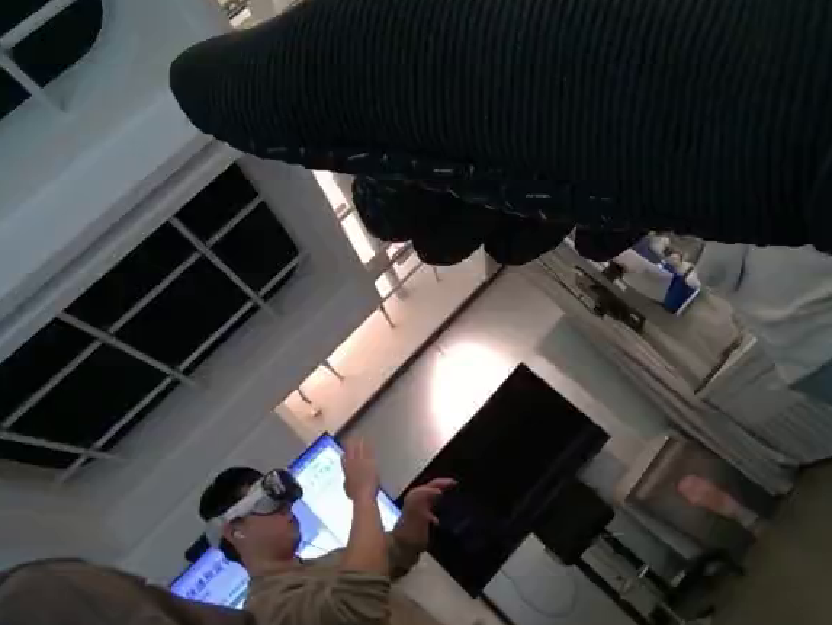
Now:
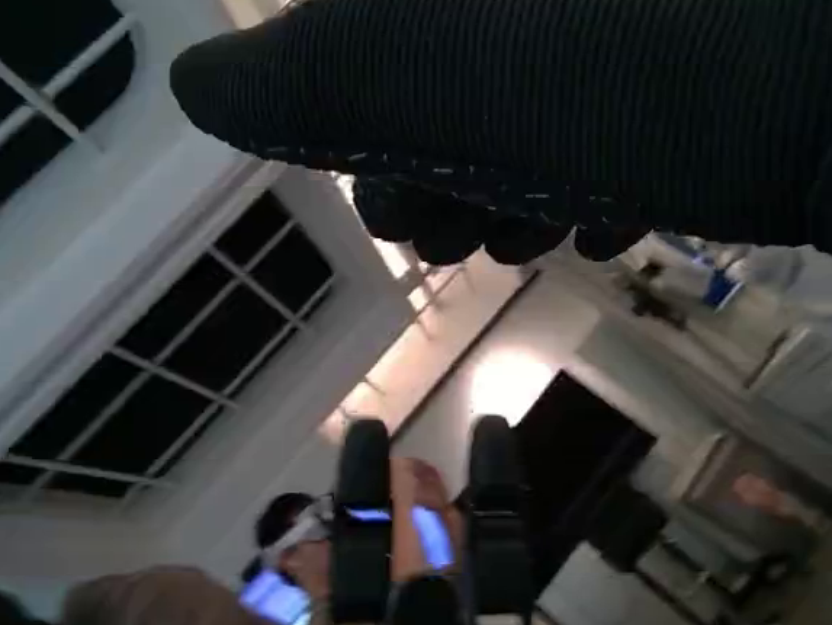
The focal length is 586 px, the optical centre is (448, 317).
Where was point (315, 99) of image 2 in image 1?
on the gripper
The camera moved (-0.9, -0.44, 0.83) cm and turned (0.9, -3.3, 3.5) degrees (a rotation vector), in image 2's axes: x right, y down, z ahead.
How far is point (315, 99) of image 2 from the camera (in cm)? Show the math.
In image 1: it moves with the camera, so can't triangulate
Depth ≈ 7.0 cm
